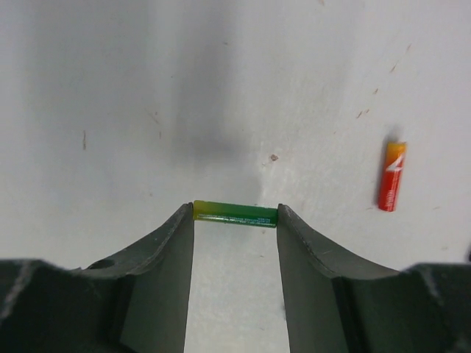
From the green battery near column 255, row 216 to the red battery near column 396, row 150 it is 9.6 cm.
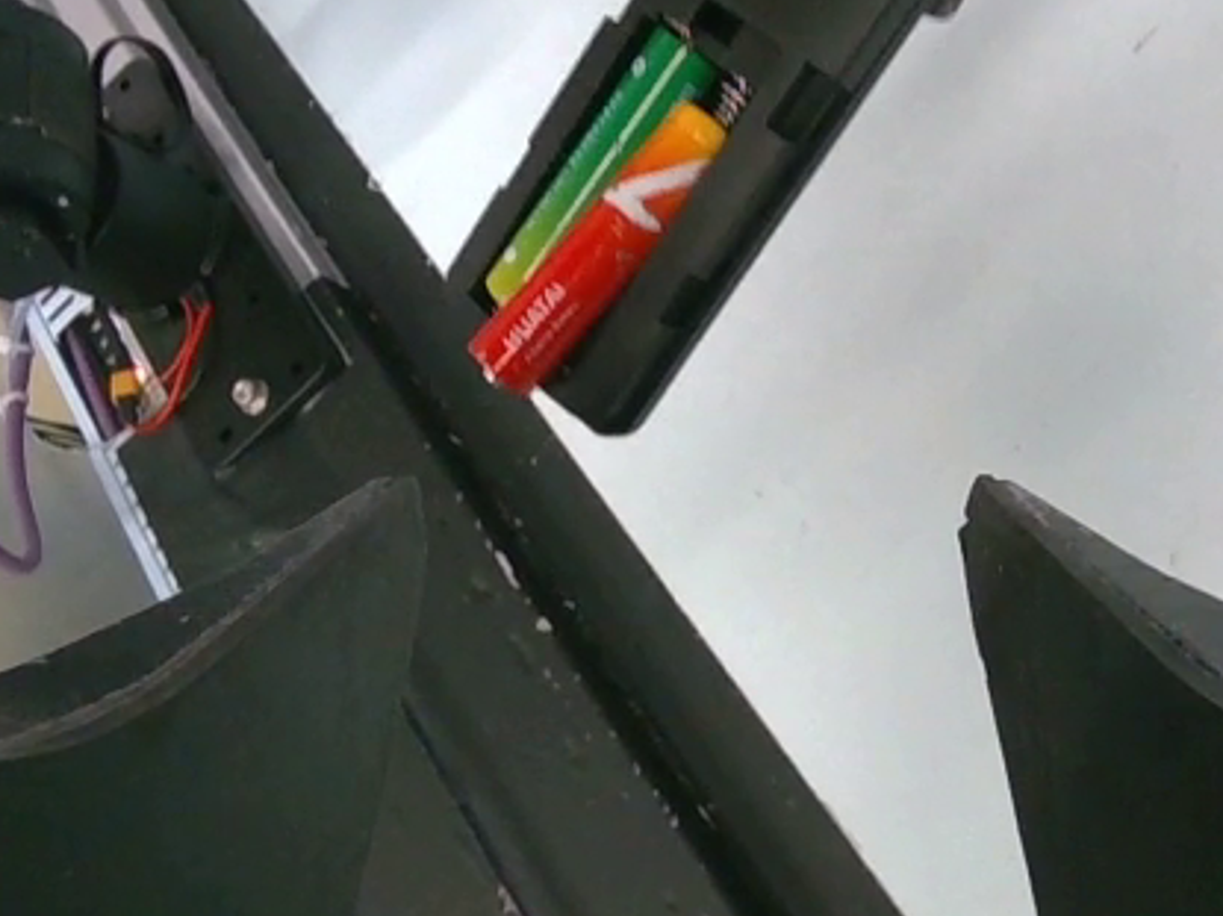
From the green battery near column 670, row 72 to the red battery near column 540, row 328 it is 3.8 cm.
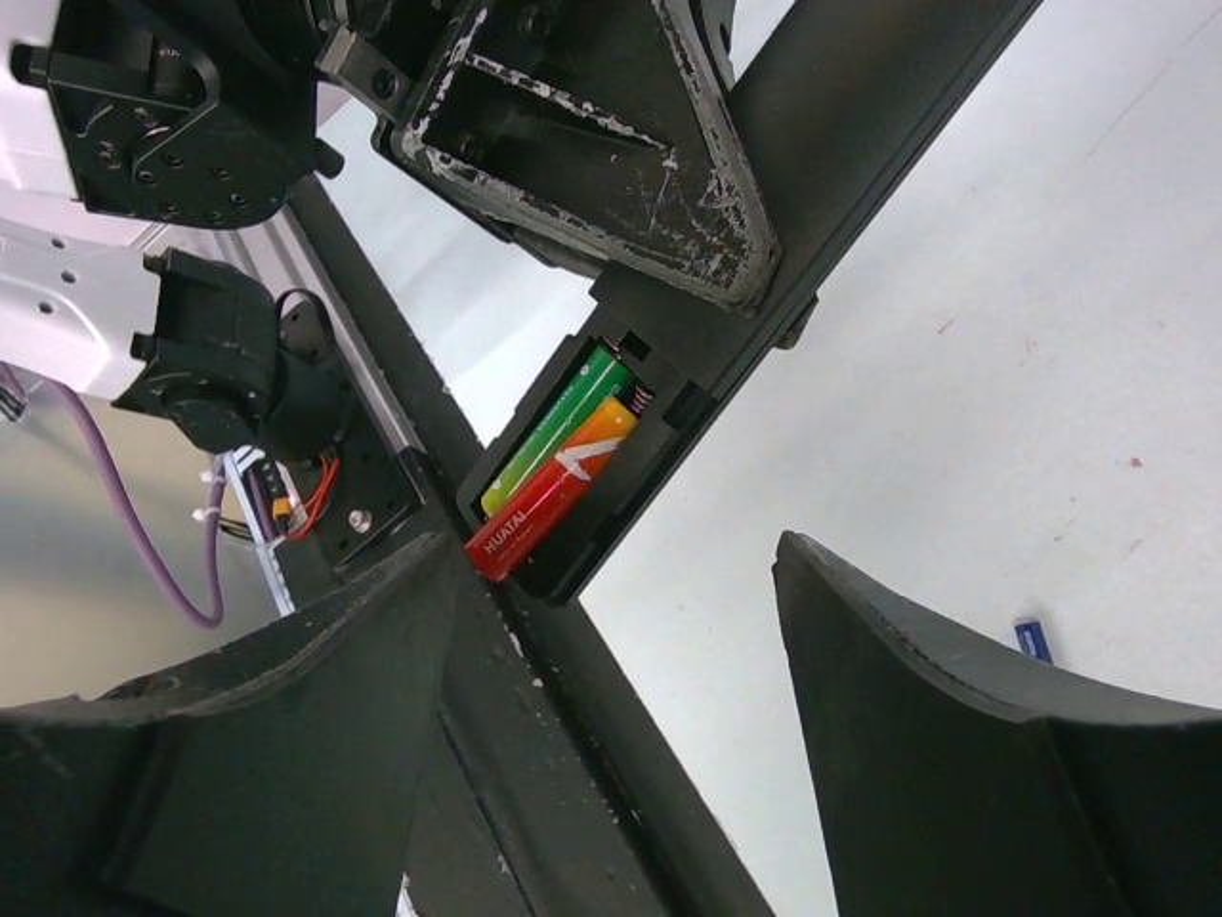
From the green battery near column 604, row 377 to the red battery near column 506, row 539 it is 3.8 cm.
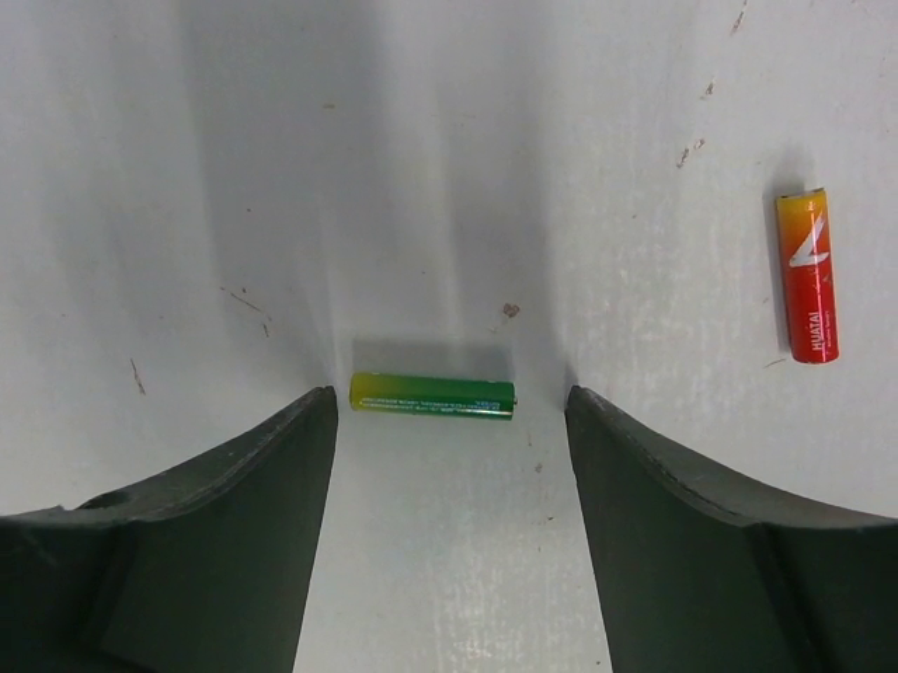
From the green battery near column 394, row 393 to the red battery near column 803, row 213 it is 10.9 cm.
